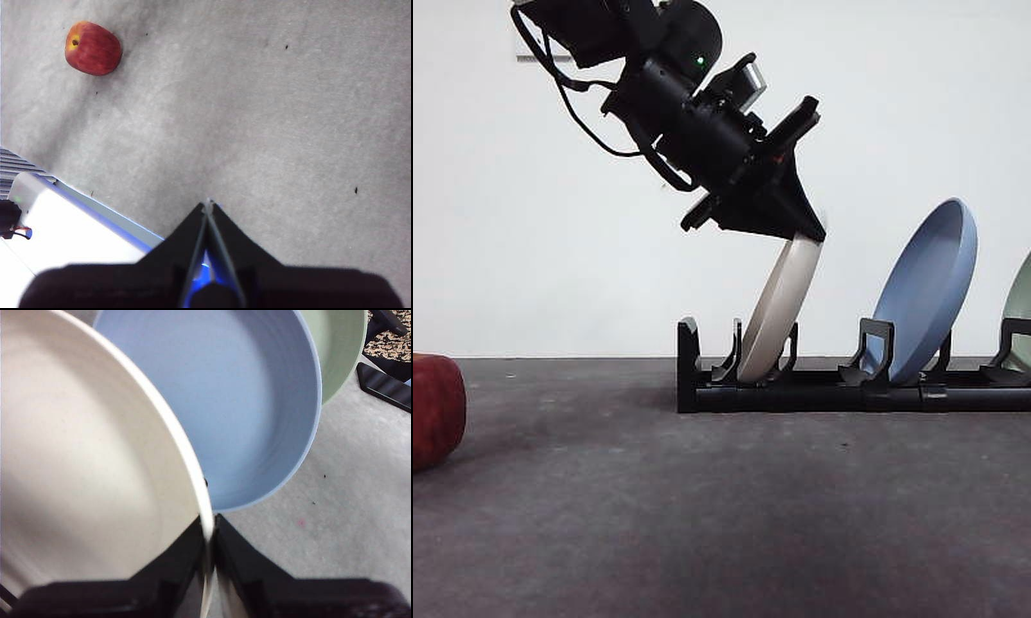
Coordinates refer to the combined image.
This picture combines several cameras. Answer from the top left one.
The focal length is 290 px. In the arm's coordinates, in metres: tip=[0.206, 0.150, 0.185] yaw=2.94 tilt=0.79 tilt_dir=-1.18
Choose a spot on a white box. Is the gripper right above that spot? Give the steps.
White box: at (70, 224)
Going straight down, the gripper lands at: (297, 221)
Gap right in the picture ≈ -0.342 m
Gap up in the picture ≈ -0.004 m
Picture right, in the arm's axes = (cos(yaw), sin(yaw)) = (cos(2.94), sin(2.94)) = (-0.980, 0.200)
Picture up, in the arm's axes = (-sin(yaw), cos(yaw)) = (-0.200, -0.980)
Move = gap right * picture right + gap up * picture up = -0.342 * (-0.980, 0.200) + (-0.004) * (-0.200, -0.980) = (0.336, -0.064) m
Target = tip + move = (0.206, 0.150) + (0.336, -0.064) = (0.542, 0.086) m
Length of the move = sqrt(0.336^2 + (-0.064)^2) = 0.342 m
Lined up (within 0.02 m)? 0.342 >= 0.02, so no
